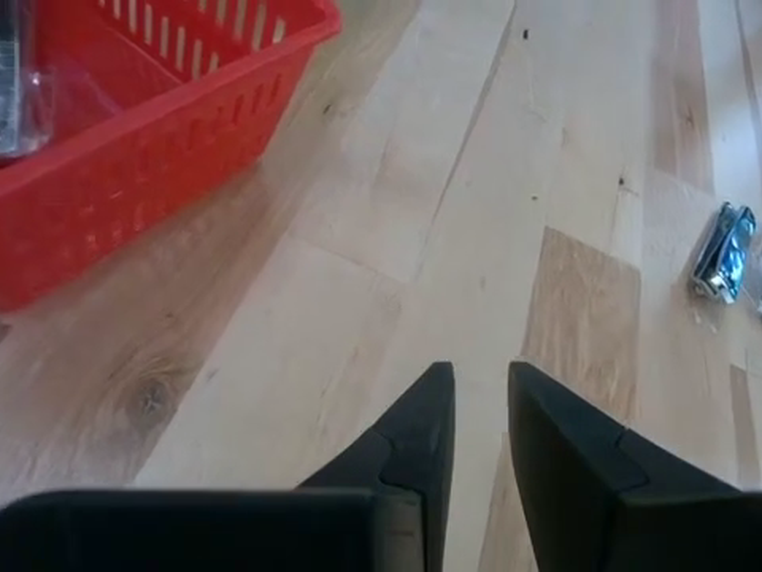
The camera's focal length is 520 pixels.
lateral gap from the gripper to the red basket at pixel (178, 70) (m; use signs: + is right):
-0.100
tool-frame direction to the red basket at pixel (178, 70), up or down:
up
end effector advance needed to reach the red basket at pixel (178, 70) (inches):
3.6
